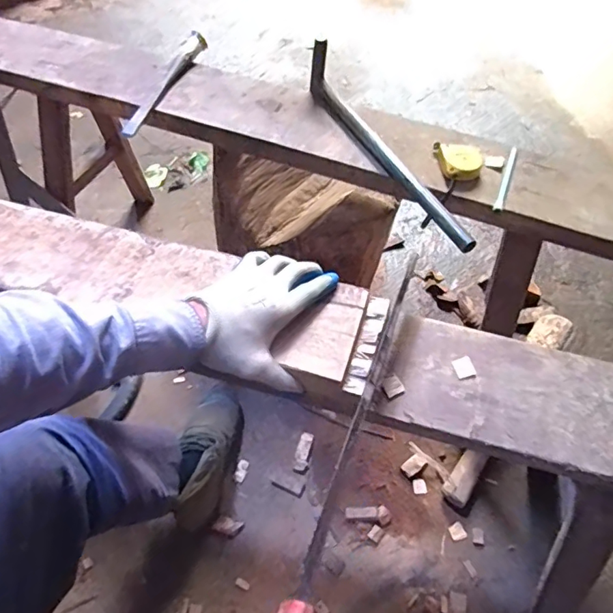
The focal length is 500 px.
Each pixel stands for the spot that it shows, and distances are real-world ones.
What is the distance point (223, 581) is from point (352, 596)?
0.21 meters

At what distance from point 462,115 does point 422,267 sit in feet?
2.28

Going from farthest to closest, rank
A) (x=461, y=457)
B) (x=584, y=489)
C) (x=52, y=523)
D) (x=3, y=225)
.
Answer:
(x=461, y=457) → (x=3, y=225) → (x=584, y=489) → (x=52, y=523)

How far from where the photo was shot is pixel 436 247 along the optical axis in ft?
4.15

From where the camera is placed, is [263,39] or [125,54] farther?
[263,39]

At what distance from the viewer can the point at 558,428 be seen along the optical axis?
0.49m

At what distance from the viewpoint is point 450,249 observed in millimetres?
1263

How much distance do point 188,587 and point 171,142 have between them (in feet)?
3.80

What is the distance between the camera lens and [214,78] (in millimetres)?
832

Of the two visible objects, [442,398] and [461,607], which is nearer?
[442,398]

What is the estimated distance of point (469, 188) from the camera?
70.0 centimetres

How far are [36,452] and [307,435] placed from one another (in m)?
0.57

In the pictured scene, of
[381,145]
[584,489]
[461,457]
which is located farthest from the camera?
[461,457]

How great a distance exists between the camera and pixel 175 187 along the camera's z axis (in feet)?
4.51

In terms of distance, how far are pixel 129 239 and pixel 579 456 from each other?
529 mm

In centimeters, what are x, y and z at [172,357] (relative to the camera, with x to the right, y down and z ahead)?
(-11.8, 4.5, 43.6)

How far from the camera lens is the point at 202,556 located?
843 mm

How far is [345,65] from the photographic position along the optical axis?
176.2cm

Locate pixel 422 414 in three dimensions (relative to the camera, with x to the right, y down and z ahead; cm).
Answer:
(11.6, 10.7, 49.6)

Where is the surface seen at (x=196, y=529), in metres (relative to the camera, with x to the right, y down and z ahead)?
(-0.191, 0.388, 0.866)

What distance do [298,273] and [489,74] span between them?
1549mm

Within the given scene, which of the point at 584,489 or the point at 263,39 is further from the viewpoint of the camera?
the point at 263,39

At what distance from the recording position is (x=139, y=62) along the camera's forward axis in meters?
0.85
